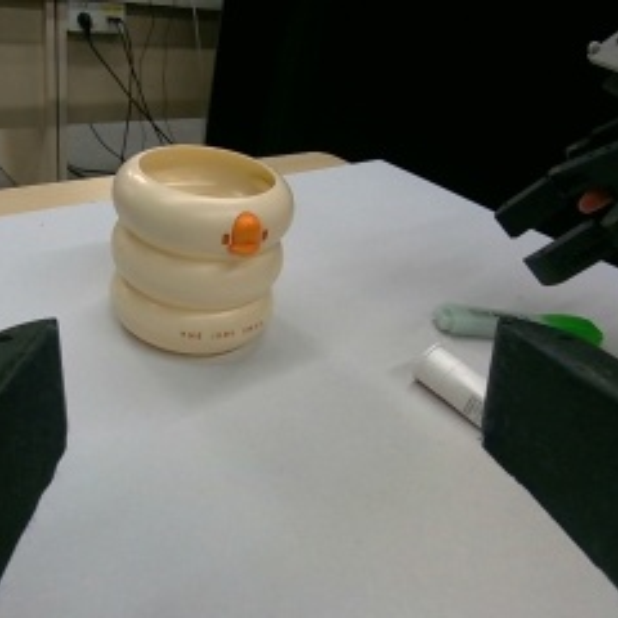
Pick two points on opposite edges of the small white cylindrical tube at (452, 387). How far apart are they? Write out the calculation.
Real span ≈ 2.3 cm
Opposite edges: (443, 400), (468, 368)
Span in the image = √((468 - 443)² + (400 - 368)²) = 41 px
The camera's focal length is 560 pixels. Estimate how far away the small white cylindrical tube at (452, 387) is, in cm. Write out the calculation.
Distance = focal length · real span / span in the image = 560 · 2.3 / 41 = 31.4 cm
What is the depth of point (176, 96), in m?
1.94
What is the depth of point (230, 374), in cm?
32.1
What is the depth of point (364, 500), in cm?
25.8
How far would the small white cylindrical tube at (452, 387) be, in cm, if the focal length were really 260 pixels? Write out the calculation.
Distance = focal length · real span / span in the image = 260 · 2.3 / 41 = 14.6 cm
